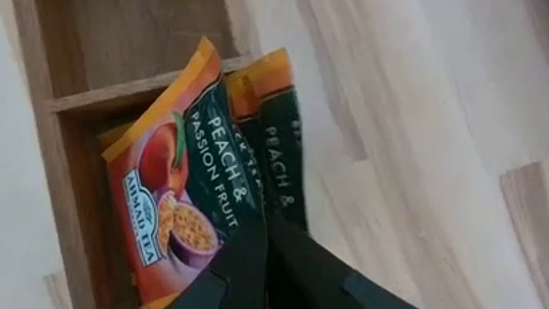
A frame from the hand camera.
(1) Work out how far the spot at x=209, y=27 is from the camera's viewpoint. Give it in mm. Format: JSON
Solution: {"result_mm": 181}
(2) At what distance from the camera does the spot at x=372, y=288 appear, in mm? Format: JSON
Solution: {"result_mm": 70}
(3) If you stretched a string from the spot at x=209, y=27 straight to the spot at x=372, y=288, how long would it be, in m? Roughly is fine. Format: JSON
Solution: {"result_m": 0.14}
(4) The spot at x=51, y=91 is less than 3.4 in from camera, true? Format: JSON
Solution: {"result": false}
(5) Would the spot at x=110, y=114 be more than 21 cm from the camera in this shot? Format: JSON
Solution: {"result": false}
